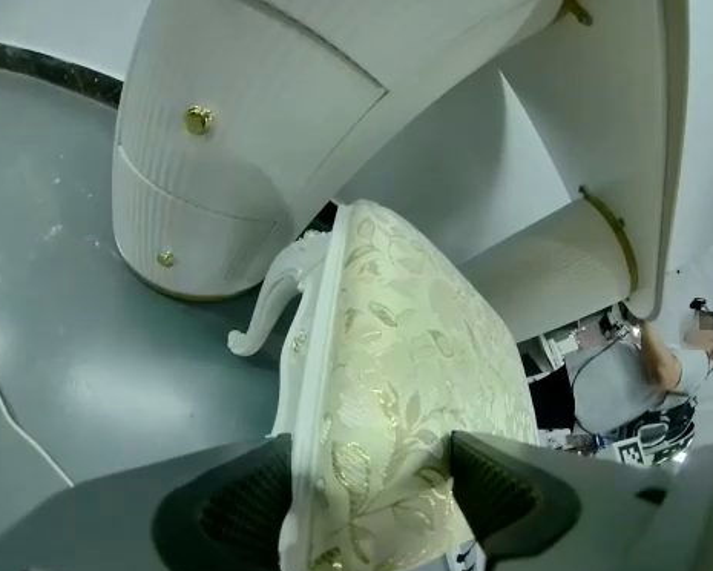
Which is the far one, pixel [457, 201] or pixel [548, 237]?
pixel [457, 201]
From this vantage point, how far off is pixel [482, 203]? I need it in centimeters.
roughly 64.7 cm
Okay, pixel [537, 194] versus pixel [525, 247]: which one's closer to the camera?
pixel [525, 247]
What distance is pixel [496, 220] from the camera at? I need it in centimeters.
roughly 64.0 cm
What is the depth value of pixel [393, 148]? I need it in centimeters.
roughly 59.7 cm
